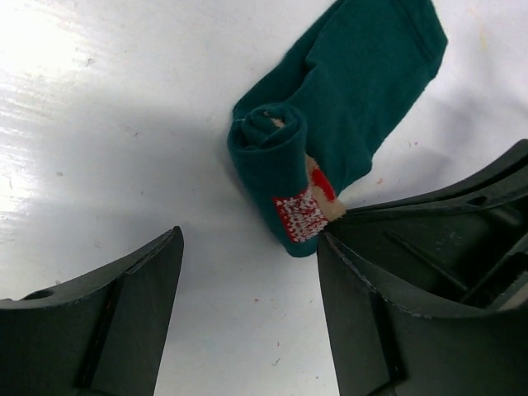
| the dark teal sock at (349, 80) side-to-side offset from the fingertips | right 2 in |
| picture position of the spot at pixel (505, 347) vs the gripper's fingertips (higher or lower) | lower |
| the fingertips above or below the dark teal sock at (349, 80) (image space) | below |
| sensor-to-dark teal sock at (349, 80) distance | 7 in |
